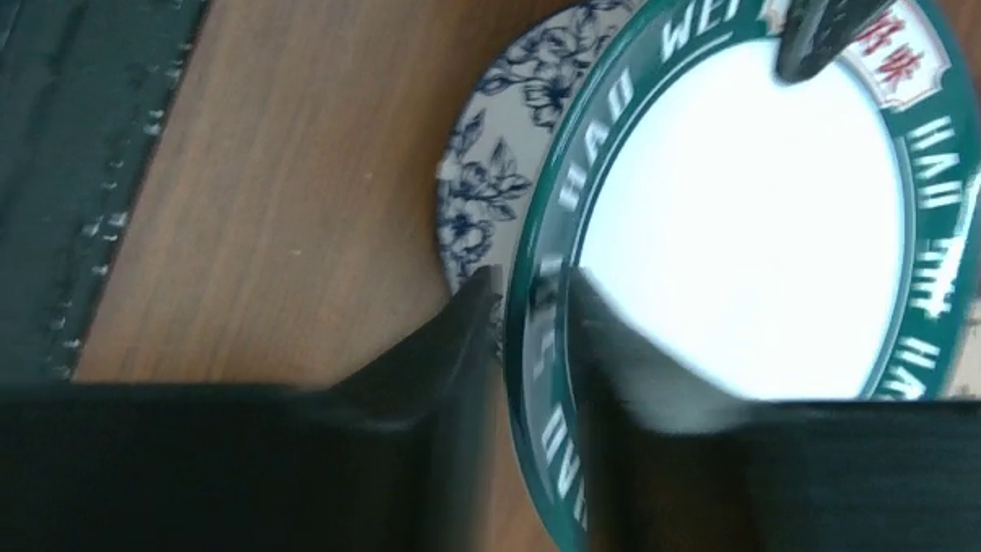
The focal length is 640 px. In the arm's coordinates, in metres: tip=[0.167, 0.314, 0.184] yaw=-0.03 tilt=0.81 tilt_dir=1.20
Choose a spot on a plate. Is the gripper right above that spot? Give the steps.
Plate: pixel (490, 166)
Where the gripper would land: (527, 279)
Error right in the image ≈ 0.036 m, ignoring height (the point only appears left of the landing spot because of the viewpoint)
Error up in the image ≈ 0.014 m
Image right, in the arm's axes = (cos(yaw), sin(yaw)) = (cos(-0.03), sin(-0.03)) = (1.000, -0.030)
Image up, in the arm's axes = (-sin(yaw), cos(yaw)) = (0.030, 1.000)
Move = error right × image right + error up × image up = 0.036 × (1.000, -0.030) + 0.014 × (0.030, 1.000) = (0.036, 0.013) m
Goal = tip + move = (0.167, 0.314) + (0.036, 0.013) = (0.203, 0.327) m
Length of the move = √(0.036² + 0.013²) = 0.038 m
Lined up (within 0.02 m)? 0.038 ≥ 0.02, so no
